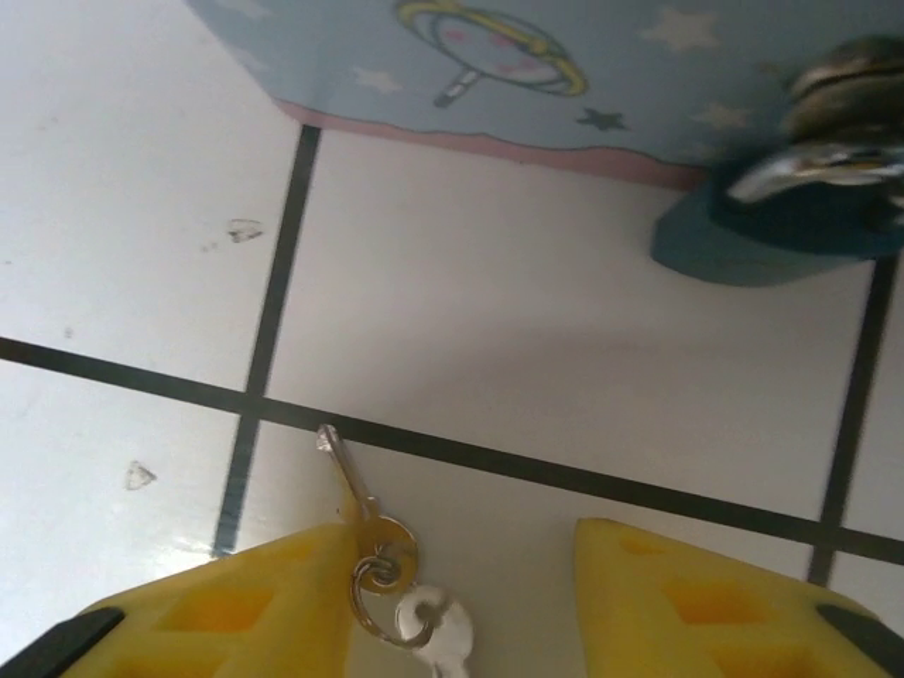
Lining the jaws up with the key at <342, 473> requires a translation of 2.1 cm left and 0.9 cm up.
The gripper's vertical error to the tin box at <565, 58>, expressed in its own frame, is 7.3 cm up.
According to the wrist camera, the padlock at <791, 212> sits relative to the claw's center line at 5.7 cm up.
